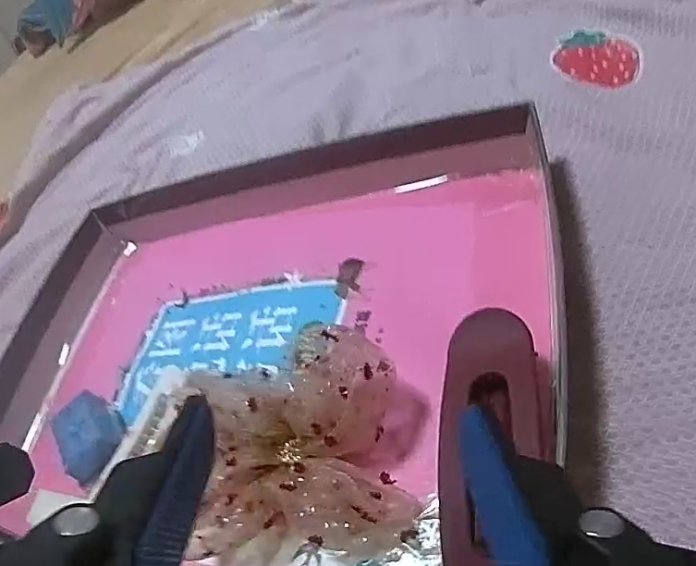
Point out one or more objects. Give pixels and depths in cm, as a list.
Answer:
- box (554, 256): 20.0 cm
- maroon clip (489, 367): 18.6 cm
- bow (305, 439): 20.0 cm

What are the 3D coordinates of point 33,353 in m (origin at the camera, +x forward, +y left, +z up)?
(0.316, 0.197, -0.045)

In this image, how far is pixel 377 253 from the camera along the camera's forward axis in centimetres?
27.9

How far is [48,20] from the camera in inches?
44.74

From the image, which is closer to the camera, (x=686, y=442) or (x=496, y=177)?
(x=686, y=442)

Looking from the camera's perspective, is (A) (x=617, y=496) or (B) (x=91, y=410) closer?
(A) (x=617, y=496)

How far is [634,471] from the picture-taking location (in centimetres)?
16.3

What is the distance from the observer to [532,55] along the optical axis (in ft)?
1.09

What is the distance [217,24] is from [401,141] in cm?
52.2

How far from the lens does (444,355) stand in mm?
225

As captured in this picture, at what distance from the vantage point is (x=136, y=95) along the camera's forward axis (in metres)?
0.56

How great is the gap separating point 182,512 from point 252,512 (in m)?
0.10

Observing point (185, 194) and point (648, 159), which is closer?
point (648, 159)

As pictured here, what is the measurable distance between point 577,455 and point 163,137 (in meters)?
0.42

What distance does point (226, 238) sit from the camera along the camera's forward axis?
1.117ft

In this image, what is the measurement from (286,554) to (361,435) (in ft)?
0.18

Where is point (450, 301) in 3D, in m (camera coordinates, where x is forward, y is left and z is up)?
(0.241, -0.044, -0.008)

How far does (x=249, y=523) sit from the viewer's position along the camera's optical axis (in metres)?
0.19
